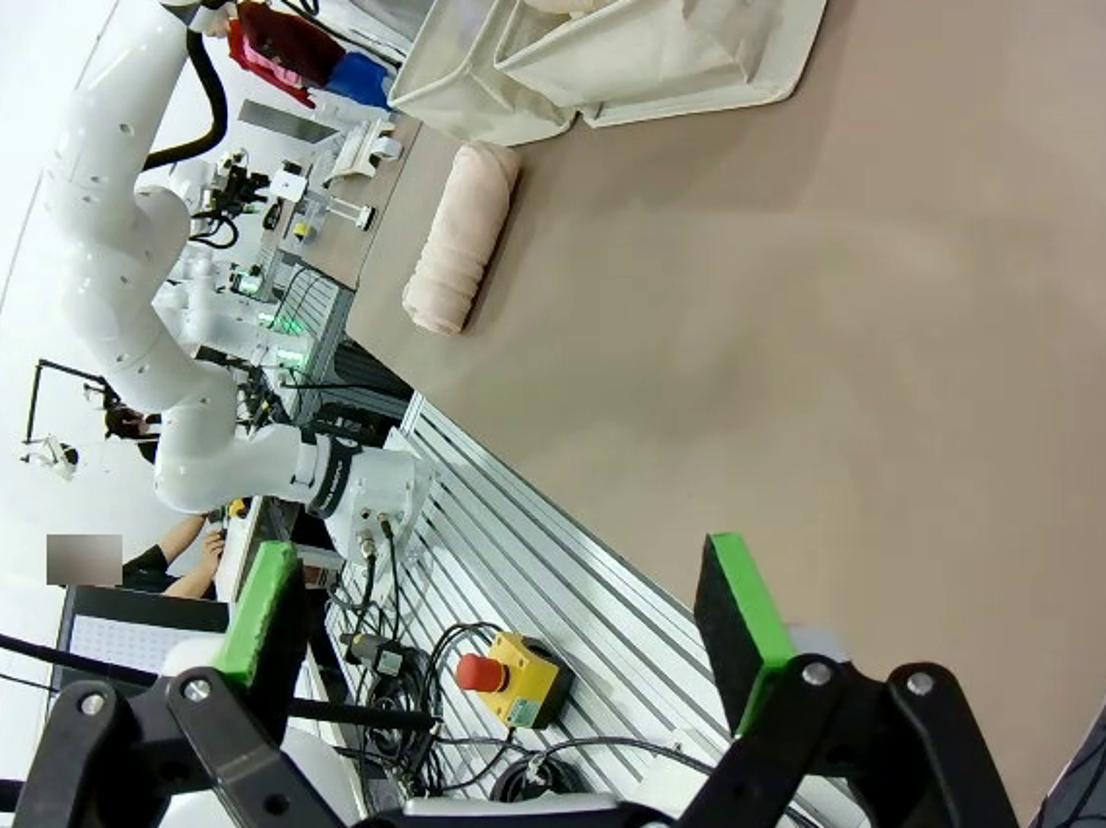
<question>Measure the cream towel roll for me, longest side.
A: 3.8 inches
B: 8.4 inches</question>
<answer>B</answer>
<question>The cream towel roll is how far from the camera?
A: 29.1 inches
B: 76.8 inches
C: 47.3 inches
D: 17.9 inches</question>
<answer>A</answer>
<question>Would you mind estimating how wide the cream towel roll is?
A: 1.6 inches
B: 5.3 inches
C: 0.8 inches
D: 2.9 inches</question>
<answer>D</answer>
